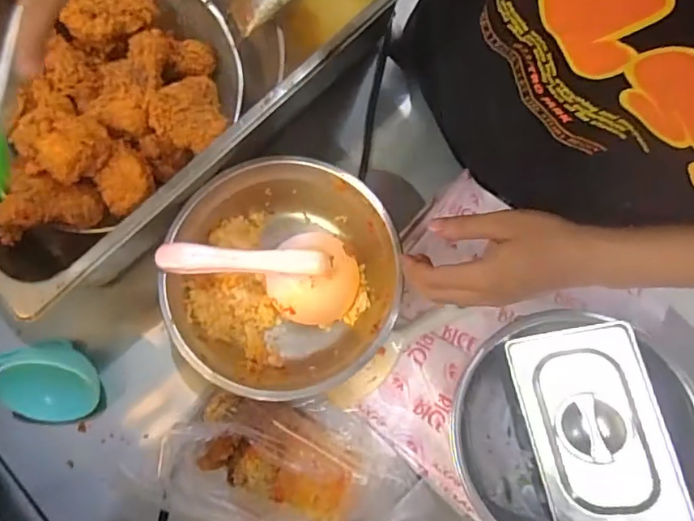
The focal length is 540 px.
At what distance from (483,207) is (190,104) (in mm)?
332

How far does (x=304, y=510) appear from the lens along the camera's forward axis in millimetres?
530

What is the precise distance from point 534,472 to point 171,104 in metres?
0.503

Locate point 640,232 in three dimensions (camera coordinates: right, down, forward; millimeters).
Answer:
(206, -22, 404)

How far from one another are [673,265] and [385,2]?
0.323 m

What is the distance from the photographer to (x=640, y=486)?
508 millimetres

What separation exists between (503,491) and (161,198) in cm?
42.8

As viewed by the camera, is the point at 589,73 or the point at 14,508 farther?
the point at 14,508

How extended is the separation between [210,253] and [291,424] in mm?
183

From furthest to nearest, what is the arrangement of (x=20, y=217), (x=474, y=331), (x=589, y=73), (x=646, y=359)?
(x=474, y=331) → (x=646, y=359) → (x=20, y=217) → (x=589, y=73)

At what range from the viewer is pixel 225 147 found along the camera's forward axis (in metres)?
0.469

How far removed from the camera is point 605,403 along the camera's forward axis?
0.529 metres

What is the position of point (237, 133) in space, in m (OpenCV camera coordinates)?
(-0.099, -0.114, 0.467)

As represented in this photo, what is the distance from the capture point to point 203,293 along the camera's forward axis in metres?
0.549

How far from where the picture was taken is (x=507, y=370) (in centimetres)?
57.5

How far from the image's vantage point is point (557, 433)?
0.542 metres

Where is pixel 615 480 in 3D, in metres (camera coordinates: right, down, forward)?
(0.236, 0.194, 0.518)

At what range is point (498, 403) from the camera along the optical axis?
571mm

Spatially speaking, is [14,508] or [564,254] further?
[14,508]

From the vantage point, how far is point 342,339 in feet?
1.835

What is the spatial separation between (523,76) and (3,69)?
1.061ft

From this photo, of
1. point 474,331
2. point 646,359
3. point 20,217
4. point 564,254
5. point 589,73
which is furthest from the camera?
point 474,331
